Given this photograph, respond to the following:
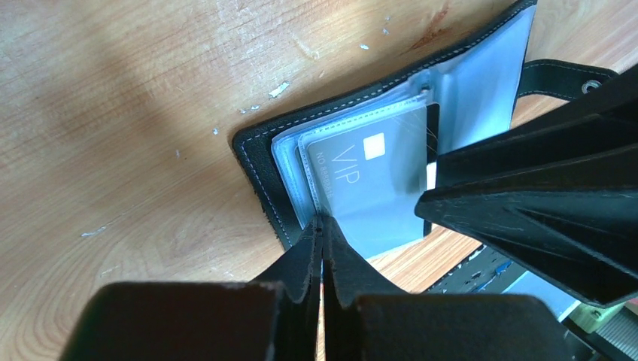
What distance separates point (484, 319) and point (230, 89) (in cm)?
10.0

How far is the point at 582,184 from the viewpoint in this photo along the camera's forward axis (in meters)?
0.101

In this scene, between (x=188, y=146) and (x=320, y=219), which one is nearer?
(x=188, y=146)

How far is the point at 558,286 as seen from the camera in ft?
0.430

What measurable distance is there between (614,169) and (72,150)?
0.161 meters

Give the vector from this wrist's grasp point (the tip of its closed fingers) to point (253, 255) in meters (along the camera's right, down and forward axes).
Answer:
(-0.031, 0.015, 0.000)

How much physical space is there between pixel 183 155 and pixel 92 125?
26 millimetres

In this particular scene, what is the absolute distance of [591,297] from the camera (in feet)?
0.412

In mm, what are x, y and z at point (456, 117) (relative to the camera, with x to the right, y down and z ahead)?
(60, -30, 149)

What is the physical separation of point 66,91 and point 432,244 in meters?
0.221

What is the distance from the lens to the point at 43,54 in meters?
0.080

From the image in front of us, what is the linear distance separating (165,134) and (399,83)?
3.37 inches

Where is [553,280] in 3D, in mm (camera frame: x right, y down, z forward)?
(93, 40, 131)

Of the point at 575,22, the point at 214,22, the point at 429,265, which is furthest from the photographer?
the point at 429,265

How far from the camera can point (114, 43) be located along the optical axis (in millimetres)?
86

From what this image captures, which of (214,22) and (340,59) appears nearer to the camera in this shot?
(214,22)

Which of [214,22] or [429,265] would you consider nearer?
[214,22]

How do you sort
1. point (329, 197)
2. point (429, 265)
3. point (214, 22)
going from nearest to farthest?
point (214, 22) < point (329, 197) < point (429, 265)

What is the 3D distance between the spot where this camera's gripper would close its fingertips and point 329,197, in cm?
1.6

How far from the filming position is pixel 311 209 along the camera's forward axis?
5.52 inches

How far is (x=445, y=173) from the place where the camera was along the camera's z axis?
148 millimetres

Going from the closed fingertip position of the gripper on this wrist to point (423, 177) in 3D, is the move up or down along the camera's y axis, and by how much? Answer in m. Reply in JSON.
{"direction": "up", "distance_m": 0.020}

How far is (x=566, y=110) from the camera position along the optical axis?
0.120 metres

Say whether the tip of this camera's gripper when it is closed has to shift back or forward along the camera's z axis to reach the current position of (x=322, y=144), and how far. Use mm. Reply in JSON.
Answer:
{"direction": "back", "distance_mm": 27}

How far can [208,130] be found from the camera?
110 millimetres

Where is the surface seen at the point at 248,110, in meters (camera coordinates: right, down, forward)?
(-0.027, -0.026, 0.114)

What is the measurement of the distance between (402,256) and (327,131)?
132 mm
